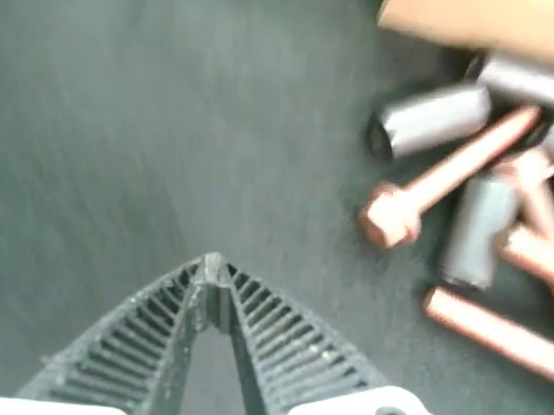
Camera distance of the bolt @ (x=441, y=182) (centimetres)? 15.5 centimetres
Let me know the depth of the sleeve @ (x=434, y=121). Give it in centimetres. 15.7 centimetres
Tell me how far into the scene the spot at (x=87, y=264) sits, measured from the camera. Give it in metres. 0.152 metres
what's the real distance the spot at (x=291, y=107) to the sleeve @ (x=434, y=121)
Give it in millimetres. 47 millimetres
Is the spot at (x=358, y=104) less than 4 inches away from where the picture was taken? No
